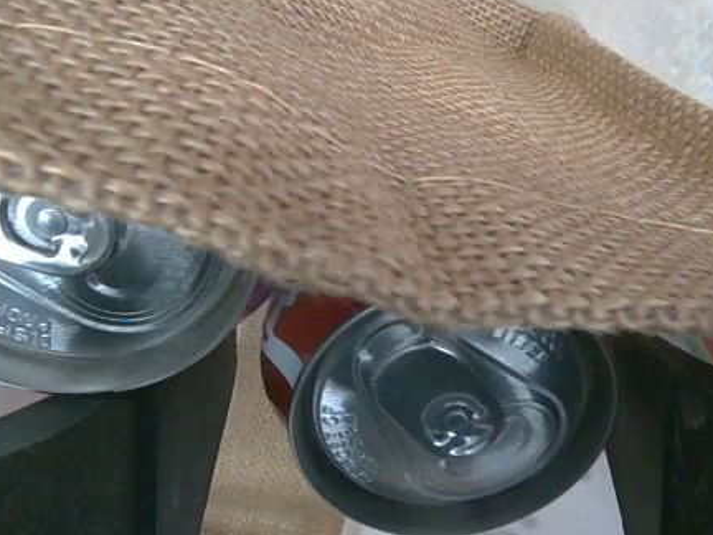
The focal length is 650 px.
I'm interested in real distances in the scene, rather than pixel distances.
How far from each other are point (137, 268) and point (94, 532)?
35 mm

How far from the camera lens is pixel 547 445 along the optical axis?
0.371 ft

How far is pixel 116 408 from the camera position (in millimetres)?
95

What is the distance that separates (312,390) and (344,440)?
1.1cm

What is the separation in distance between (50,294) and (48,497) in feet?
0.085

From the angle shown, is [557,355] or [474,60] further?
[474,60]

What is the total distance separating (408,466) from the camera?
0.112 meters

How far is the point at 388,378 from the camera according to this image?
0.347 feet

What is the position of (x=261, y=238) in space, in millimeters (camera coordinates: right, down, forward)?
(-9, -3, 62)

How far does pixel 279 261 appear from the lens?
0.062 m

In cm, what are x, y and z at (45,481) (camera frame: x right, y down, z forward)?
(-3.5, 2.4, 7.7)

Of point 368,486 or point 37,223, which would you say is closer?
point 37,223

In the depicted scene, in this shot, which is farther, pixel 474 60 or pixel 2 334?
pixel 474 60

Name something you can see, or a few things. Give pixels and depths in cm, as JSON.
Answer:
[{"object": "beverage can", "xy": [446, 418], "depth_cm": 10.8}]

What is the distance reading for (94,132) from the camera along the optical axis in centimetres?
6.4

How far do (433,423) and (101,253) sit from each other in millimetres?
58

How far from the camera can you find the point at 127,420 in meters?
0.098

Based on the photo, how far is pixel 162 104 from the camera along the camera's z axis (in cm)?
7.0
